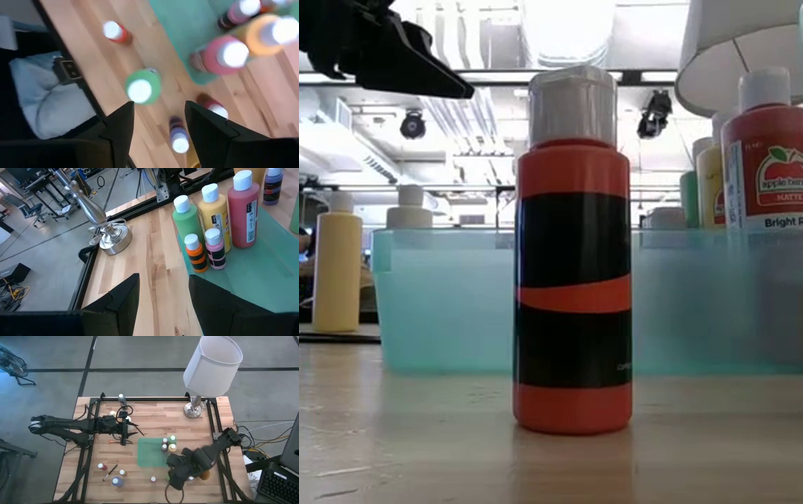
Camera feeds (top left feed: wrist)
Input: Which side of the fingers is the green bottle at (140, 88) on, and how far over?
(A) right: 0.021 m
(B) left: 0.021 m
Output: B
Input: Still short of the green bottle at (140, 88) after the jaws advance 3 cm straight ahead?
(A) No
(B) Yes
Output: B
